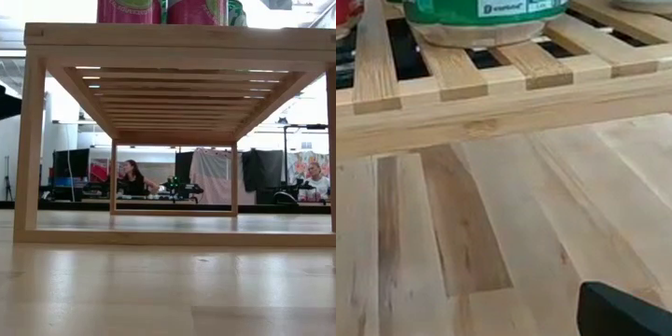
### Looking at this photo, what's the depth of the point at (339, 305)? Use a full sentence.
The depth of the point at (339, 305) is 318 millimeters.

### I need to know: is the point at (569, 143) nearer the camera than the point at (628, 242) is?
No

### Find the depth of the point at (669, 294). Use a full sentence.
Measured from the camera, the point at (669, 294) is 326 millimeters away.

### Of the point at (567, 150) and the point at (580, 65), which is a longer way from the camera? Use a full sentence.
Of the point at (567, 150) and the point at (580, 65), the one sitting further away is the point at (567, 150).

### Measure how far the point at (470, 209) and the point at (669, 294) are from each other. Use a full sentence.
The distance of the point at (470, 209) from the point at (669, 294) is about 165 millimeters.

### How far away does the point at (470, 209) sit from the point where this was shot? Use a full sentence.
Along the camera's viewing axis, the point at (470, 209) is 420 millimeters out.

